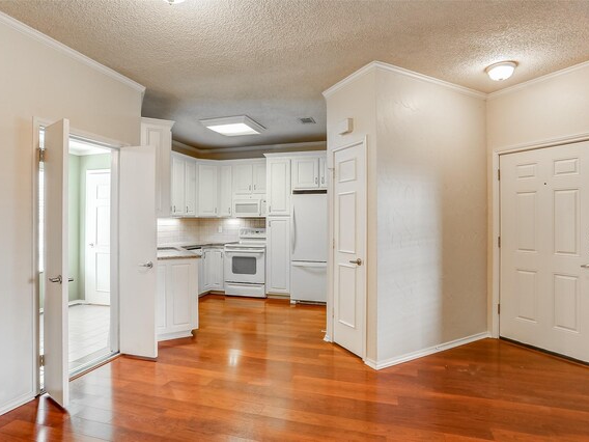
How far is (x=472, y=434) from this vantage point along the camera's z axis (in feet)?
6.92

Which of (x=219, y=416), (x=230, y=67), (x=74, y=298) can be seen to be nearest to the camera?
(x=219, y=416)

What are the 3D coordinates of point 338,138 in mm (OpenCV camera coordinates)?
(483, -899, 3635)

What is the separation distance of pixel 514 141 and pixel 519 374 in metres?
2.38

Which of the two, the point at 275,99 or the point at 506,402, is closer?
the point at 506,402

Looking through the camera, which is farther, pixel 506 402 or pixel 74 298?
pixel 74 298

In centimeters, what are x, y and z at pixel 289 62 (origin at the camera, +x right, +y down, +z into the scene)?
(-4, -148, 314)

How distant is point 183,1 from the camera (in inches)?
88.0

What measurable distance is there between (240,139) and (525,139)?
14.3 feet

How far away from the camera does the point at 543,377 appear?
287 cm

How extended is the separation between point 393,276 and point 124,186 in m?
2.82

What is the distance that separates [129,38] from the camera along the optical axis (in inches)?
108

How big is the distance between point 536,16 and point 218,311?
4.91 m

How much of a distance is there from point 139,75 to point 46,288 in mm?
2169

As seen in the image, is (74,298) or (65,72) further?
(74,298)

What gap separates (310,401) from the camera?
99.8 inches

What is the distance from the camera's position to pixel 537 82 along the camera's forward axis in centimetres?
341

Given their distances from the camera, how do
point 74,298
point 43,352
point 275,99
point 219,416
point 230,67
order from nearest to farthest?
1. point 219,416
2. point 43,352
3. point 230,67
4. point 275,99
5. point 74,298

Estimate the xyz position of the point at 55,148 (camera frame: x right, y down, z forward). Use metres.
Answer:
(-1.78, -0.54, 2.54)

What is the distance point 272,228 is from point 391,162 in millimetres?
3182

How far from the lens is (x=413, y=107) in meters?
3.33

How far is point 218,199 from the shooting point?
21.6ft

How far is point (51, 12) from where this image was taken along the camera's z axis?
2.42 meters
